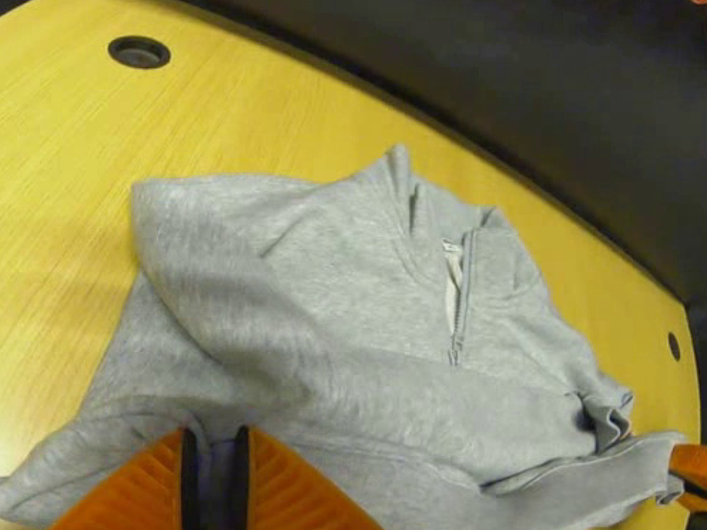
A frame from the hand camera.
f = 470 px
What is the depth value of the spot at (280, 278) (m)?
0.251
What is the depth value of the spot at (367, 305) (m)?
0.279
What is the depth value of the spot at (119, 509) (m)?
0.083
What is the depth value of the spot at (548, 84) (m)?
0.373
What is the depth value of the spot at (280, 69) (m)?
0.396
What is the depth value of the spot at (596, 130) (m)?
0.417
